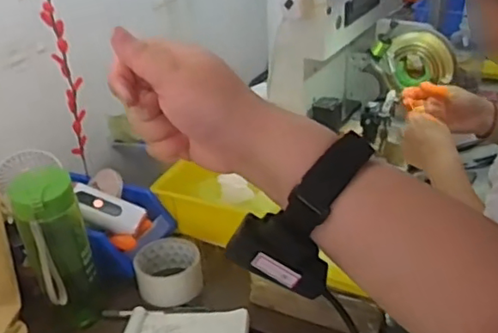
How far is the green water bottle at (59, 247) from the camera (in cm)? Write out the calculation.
Endpoints: (33, 168), (83, 328)
Actual size: about 19.3 cm
Size in pixels = sqrt((83 - 33)^2 + (328 - 168)^2) = 168 px
Focal length: about 590 px
Distance = focal length * actual size / size in pixels = 590 * 19.3 / 168 = 67.8 cm
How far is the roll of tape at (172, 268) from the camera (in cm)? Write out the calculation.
Endpoints: (167, 237), (167, 308)
Actual size: about 9.3 cm
Size in pixels = 308 - 237 = 71 px
Distance = focal length * actual size / size in pixels = 590 * 9.3 / 71 = 77.3 cm
